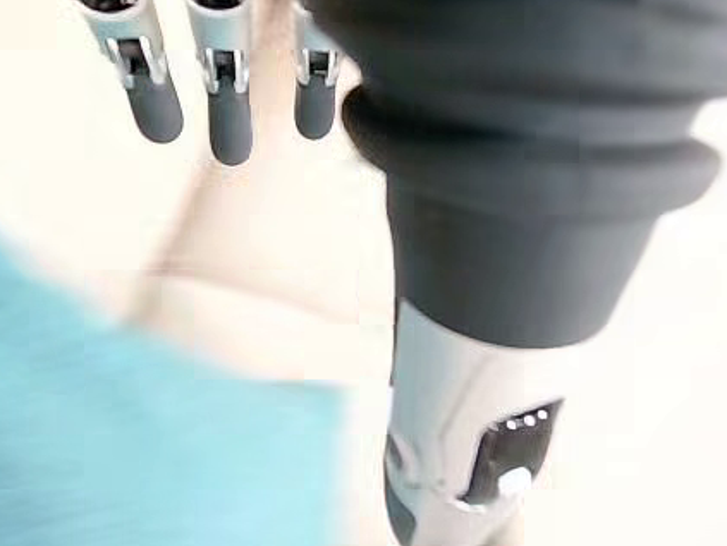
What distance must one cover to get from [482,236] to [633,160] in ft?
0.061

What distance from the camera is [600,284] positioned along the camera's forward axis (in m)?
0.072

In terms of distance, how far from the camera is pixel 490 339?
7.7 cm

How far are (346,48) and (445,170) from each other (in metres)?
0.021

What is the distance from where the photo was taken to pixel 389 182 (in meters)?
0.072

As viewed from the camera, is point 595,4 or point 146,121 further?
point 146,121

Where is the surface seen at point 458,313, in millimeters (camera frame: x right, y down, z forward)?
(13, 6, 76)

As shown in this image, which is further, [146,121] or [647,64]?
[146,121]

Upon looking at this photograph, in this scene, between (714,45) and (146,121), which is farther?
(146,121)

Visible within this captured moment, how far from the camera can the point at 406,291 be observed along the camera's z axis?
82 mm

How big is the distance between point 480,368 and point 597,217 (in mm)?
29

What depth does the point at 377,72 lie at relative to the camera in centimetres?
6.3

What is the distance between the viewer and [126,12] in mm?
113

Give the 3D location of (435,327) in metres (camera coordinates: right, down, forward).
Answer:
(0.011, 0.008, 0.080)

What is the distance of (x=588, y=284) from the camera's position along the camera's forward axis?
7.1cm

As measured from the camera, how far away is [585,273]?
7.0cm

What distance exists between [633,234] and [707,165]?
1.2cm

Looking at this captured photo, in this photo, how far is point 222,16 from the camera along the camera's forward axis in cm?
12.8

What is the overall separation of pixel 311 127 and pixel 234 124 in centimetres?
2.7

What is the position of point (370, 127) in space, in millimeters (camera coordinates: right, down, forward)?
(1, -19, 68)
